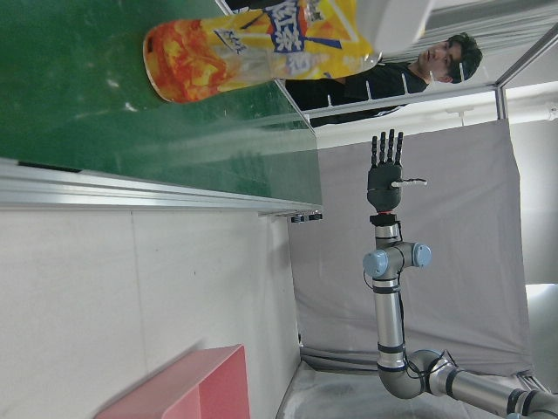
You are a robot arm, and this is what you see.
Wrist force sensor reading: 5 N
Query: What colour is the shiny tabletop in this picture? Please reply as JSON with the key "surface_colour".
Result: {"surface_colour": "green"}
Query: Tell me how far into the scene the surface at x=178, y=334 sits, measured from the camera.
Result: 75.1 centimetres.
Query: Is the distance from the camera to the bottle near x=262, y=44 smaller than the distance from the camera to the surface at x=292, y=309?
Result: Yep.
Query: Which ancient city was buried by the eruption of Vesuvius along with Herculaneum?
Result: Pompeii
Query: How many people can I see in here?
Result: Just one person
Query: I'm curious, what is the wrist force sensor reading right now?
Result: The wrist force sensor is reading 5 N.
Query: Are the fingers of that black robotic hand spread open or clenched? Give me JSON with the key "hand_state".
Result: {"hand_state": "open"}
